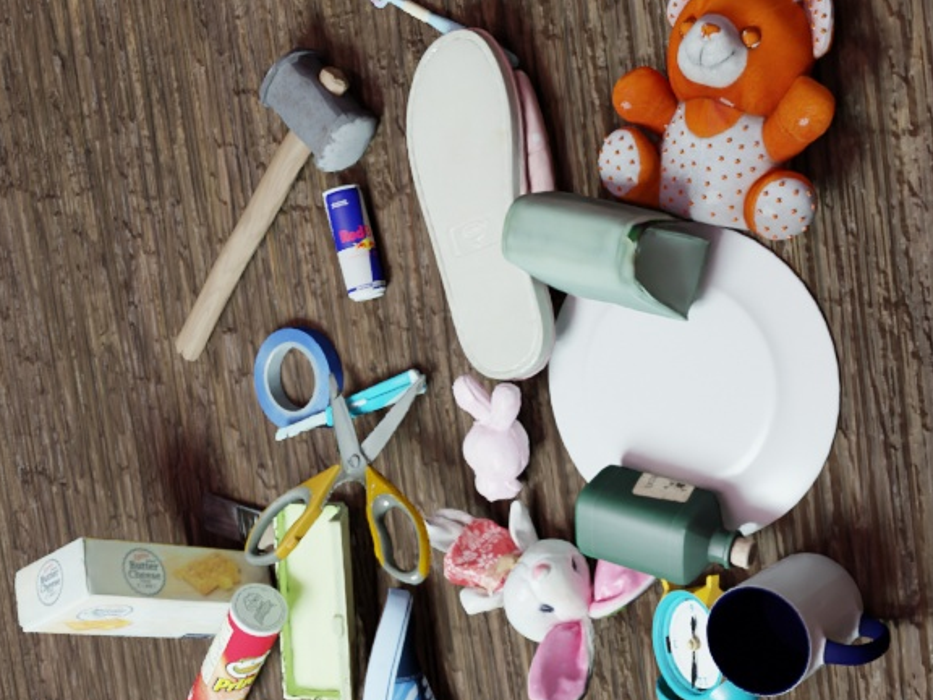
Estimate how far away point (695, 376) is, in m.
1.104
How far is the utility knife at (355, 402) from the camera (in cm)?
128.8
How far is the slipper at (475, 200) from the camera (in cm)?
115.8
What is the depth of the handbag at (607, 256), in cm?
106.5
